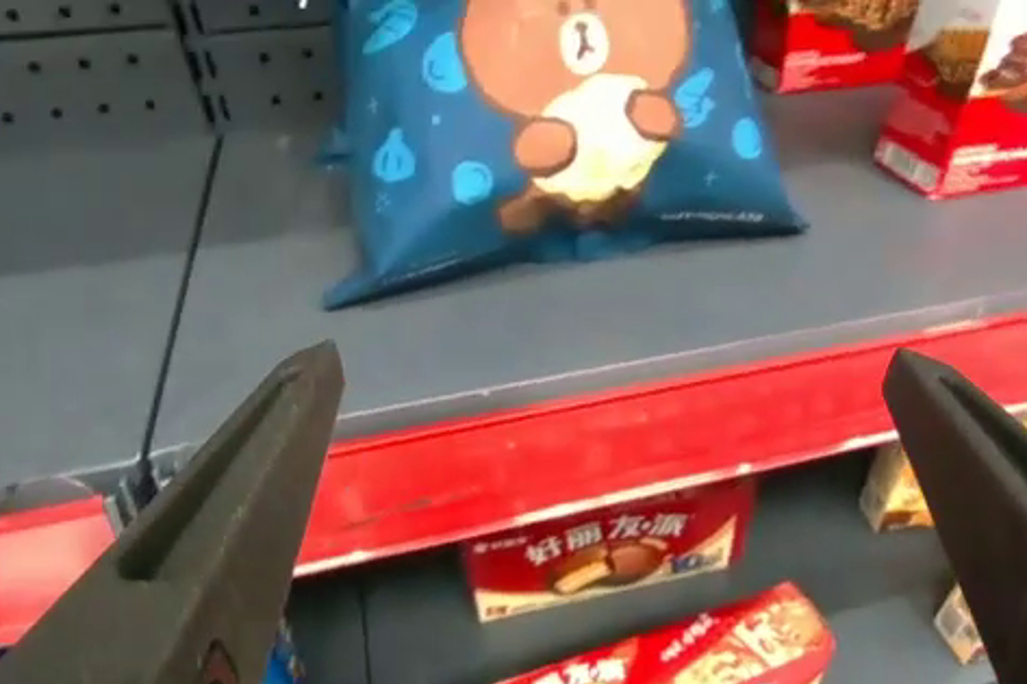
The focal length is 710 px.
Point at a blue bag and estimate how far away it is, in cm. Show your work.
Location: (554, 133)
Opposite edges: (350, 153), (751, 87)
Apparent size = √((751 - 350)² + (153 - 87)²) = 406 px
True size ≈ 16.2 cm
Depth = focal length · true size / apparent size = 710 · 16.2 / 406 = 28.3 cm
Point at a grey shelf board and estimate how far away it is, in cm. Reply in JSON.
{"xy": [515, 337], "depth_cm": 26.6}
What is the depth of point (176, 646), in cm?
6.8
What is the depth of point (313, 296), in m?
0.29
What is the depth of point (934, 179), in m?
0.35
